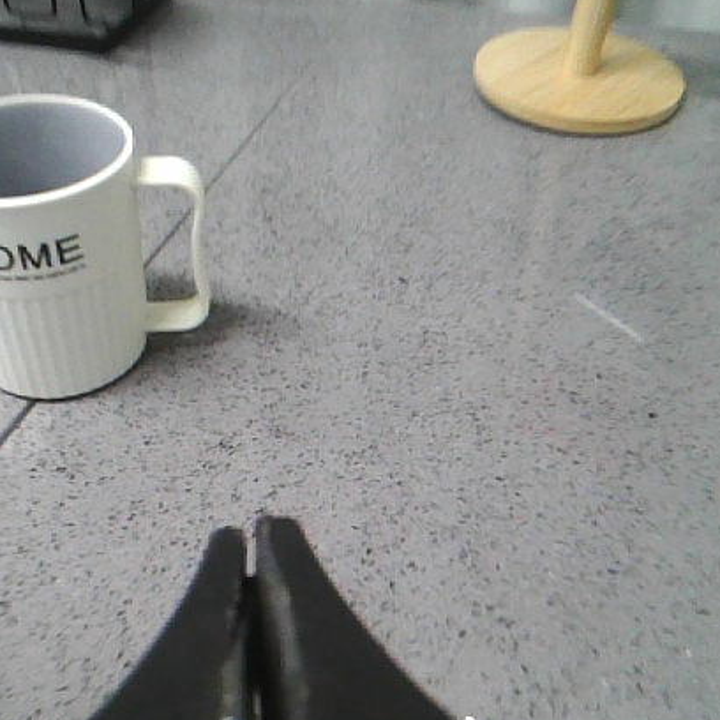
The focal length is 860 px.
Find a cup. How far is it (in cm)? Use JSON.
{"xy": [27, 180], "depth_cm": 34.9}
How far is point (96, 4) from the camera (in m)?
0.674
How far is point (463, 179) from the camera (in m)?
0.478
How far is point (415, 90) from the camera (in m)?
0.565
